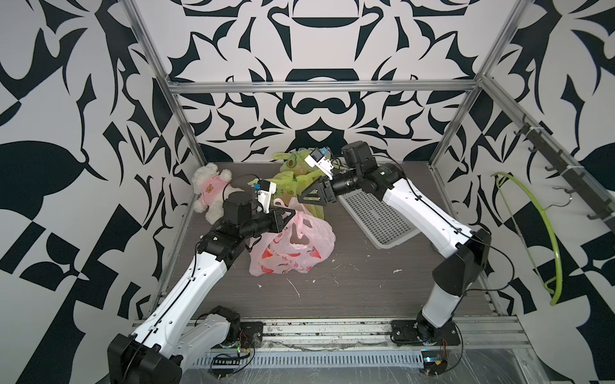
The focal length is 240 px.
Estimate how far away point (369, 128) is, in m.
1.12
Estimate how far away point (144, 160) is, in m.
0.84
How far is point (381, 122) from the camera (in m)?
1.11
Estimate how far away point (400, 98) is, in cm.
101.2
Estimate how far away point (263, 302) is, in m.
0.82
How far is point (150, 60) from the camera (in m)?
0.85
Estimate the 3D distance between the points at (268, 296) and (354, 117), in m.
0.80
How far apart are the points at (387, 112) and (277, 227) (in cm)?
73.9
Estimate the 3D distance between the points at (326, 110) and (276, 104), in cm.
21.8
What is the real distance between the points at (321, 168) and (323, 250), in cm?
26.7
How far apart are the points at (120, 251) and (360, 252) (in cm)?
79.3
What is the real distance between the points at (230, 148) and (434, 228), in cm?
99.3
